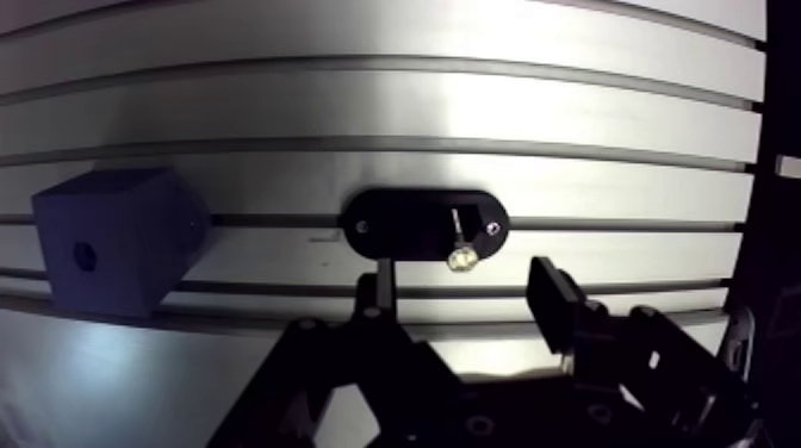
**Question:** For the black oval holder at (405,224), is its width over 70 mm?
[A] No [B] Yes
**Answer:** [A]

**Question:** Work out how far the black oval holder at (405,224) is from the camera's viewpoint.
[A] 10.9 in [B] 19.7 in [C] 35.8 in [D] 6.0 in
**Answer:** [A]

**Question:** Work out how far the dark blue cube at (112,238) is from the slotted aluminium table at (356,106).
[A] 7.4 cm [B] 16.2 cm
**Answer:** [B]

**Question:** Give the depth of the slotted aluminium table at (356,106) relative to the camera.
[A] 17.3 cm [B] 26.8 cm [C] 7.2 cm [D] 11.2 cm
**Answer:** [B]

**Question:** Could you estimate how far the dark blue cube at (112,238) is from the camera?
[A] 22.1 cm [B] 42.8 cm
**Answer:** [A]

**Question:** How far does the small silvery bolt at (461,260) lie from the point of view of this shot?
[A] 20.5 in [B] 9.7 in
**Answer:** [B]

